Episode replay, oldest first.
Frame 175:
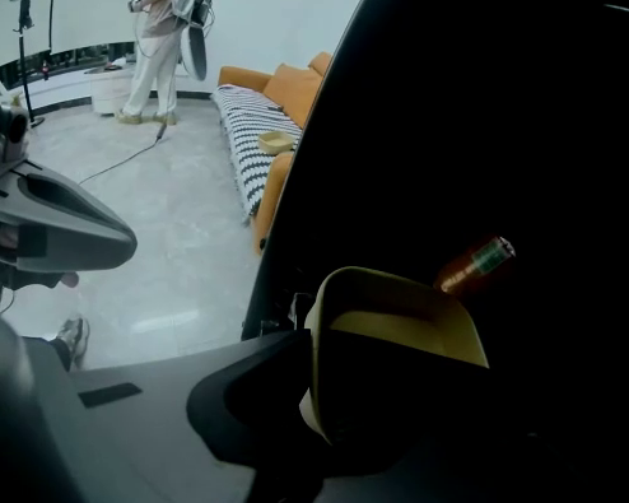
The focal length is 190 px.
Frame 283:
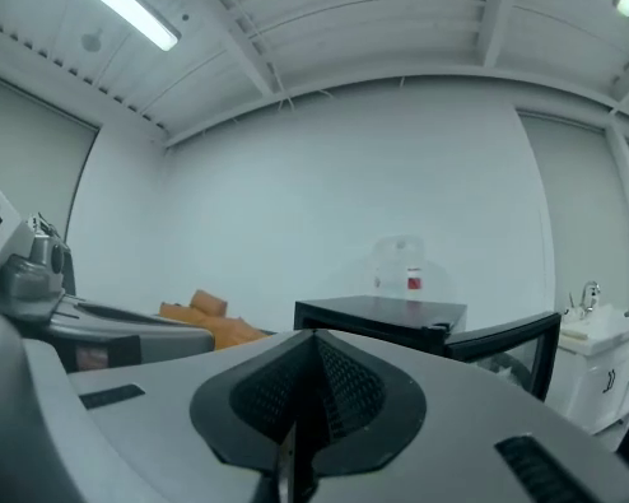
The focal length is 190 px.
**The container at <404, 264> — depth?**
98.8 cm, roughly.

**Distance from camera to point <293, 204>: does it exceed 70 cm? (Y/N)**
Y

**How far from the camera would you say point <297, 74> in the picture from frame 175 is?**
Looks like 96.1 cm.

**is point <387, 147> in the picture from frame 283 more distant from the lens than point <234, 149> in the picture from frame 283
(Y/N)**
N

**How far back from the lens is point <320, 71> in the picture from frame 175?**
Depth: 91.1 cm.

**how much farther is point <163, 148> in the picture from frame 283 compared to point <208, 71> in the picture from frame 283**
Around 75.5 cm deeper.

